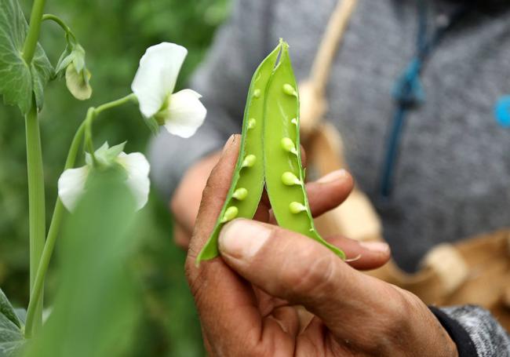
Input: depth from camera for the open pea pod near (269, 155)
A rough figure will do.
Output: 36 centimeters
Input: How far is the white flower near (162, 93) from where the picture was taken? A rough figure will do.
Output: 32 centimeters
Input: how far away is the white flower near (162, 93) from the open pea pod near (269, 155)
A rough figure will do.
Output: 6 centimeters
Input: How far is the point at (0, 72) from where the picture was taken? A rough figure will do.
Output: 32 centimeters
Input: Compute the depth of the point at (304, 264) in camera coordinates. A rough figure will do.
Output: 34 centimeters
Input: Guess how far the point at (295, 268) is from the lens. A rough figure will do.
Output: 34 centimeters
